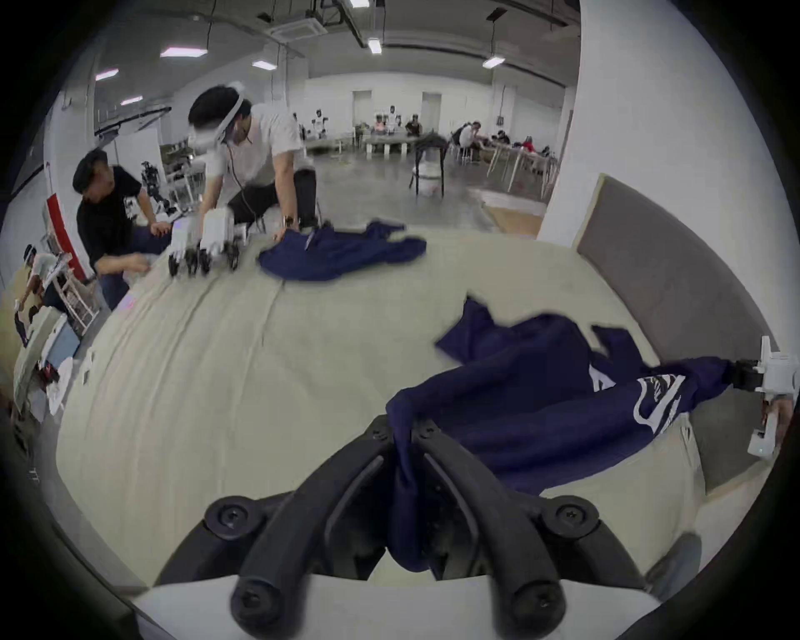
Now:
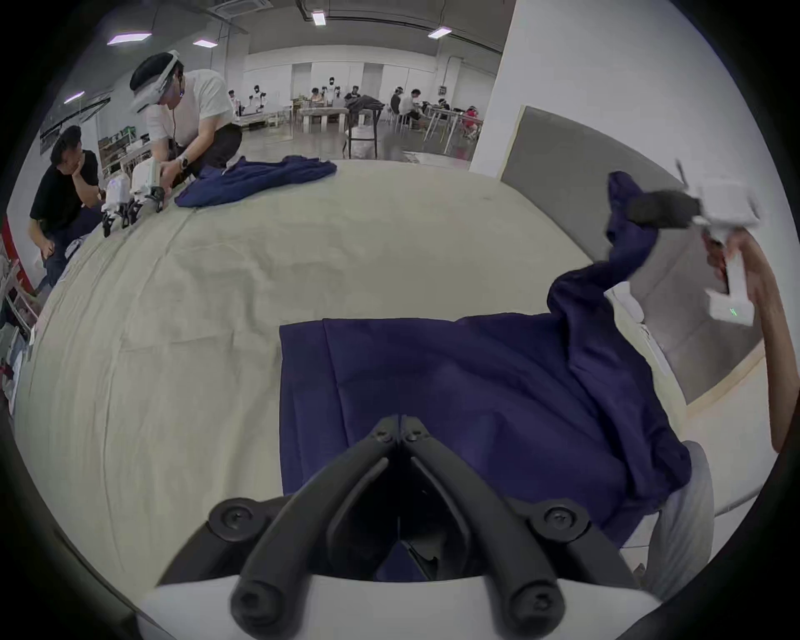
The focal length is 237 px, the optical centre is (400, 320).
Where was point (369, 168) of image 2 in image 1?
[455, 241]
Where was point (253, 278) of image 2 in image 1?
[370, 404]
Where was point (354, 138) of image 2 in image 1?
[421, 175]
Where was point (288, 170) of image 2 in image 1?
[380, 251]
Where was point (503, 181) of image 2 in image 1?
[578, 253]
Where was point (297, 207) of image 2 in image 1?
[397, 307]
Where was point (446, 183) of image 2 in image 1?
[530, 267]
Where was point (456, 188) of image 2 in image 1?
[541, 275]
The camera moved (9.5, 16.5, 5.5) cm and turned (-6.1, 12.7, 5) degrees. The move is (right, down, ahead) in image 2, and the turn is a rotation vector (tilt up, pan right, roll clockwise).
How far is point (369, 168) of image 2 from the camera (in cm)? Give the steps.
In image 1: (455, 241)
Lens distortion: too large to triangulate
Depth ≈ 67.7 cm
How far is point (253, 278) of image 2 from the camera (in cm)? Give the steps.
In image 1: (370, 404)
Lens distortion: too large to triangulate
Depth ≈ 29.9 cm
